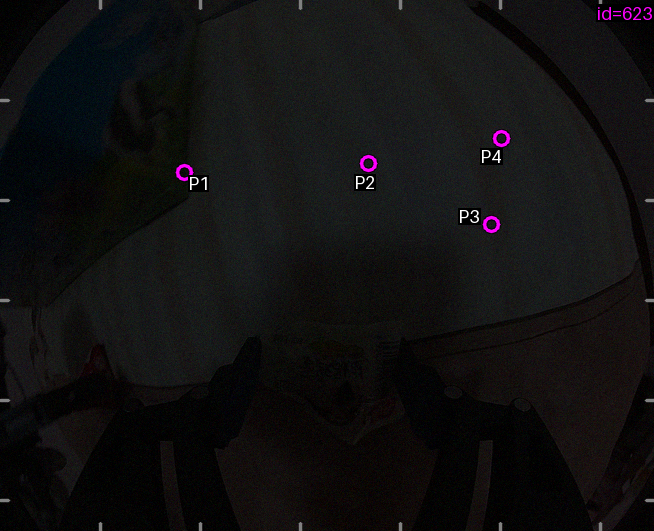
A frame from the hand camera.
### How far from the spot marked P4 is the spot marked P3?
about 2.4 inches

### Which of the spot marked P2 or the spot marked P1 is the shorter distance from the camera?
the spot marked P2

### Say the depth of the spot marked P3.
about 4.2 inches

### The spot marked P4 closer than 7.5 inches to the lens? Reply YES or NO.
YES

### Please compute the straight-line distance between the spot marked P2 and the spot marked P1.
about 4.7 inches

